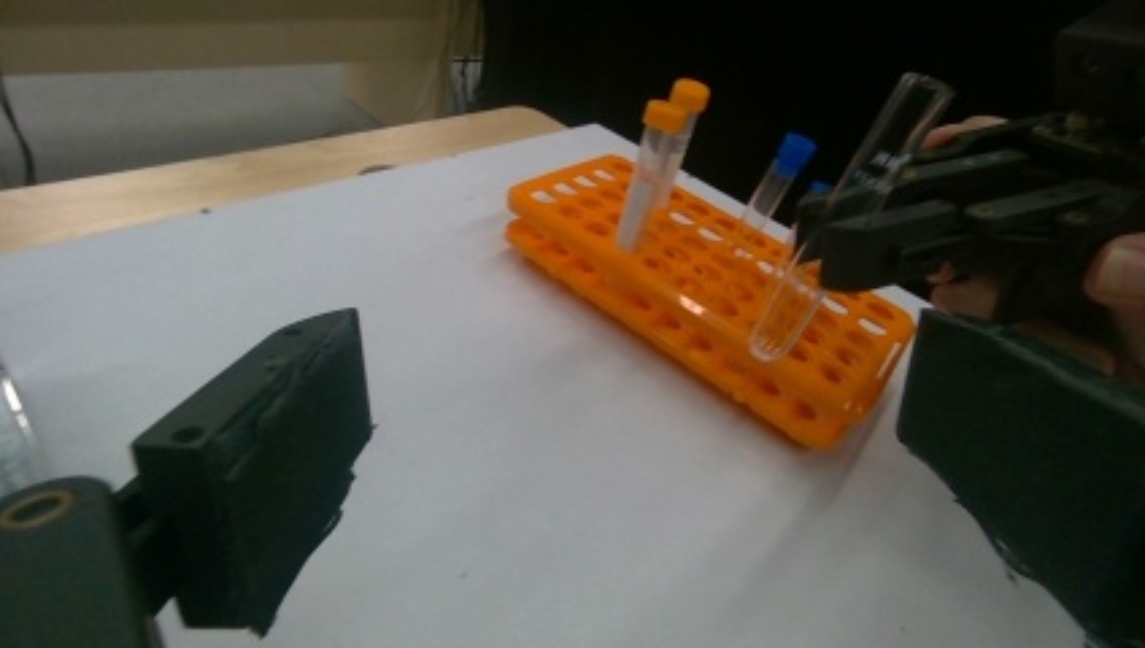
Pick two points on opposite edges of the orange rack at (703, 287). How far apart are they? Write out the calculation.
Real span ≈ 24.0 cm
Opposite edges: (512, 189), (877, 392)
Apparent span = sqrt((877 - 512)^2 + (392 - 189)^2) = 418 px
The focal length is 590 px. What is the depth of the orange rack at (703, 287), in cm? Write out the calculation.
Depth = focal length * real span / apparent span = 590 * 24.0 / 418 = 33.9 cm
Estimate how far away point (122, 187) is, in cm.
39.7
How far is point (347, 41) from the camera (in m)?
1.564
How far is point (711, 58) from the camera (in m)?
1.153
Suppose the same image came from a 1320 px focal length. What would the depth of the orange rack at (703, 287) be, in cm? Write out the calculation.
Depth = focal length * real span / apparent span = 1320 * 24.0 / 418 = 75.8 cm
